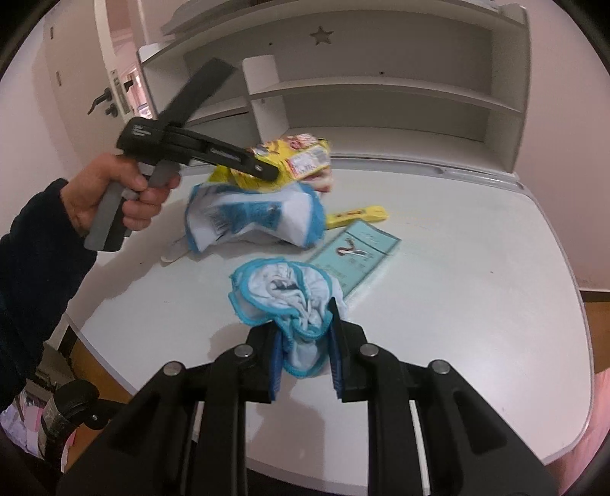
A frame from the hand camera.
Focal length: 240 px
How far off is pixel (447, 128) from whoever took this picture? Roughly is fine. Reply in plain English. From where the picture was taken, pixel (447, 128) is about 0.39 m away.
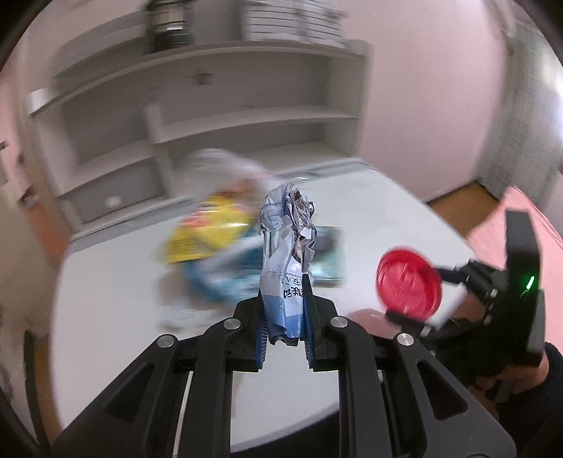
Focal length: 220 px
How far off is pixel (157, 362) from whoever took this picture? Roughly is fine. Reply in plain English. From where the picture was taken, pixel (157, 362) is about 0.06 m away.
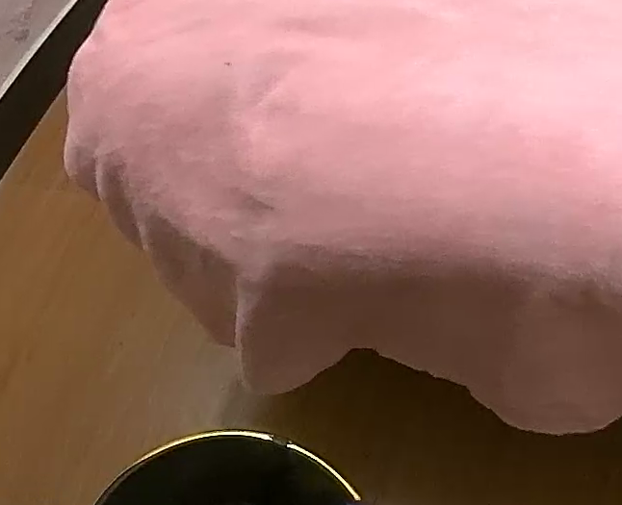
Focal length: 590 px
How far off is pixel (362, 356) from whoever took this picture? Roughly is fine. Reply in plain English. From where the picture was taken, pixel (362, 356) is about 0.71 m away.
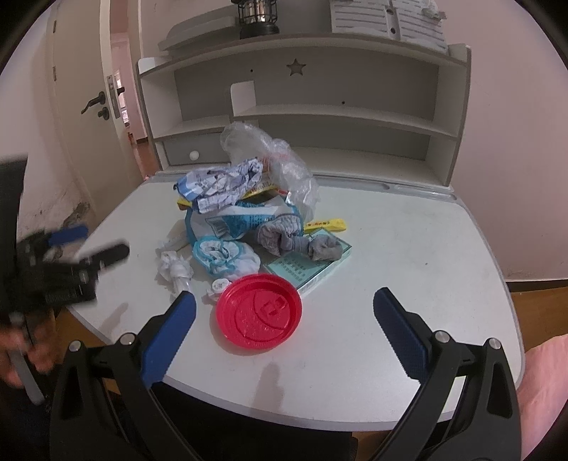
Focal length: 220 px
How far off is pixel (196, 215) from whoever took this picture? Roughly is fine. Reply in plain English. From where the picture was taken, pixel (196, 215) is about 0.26 m away.
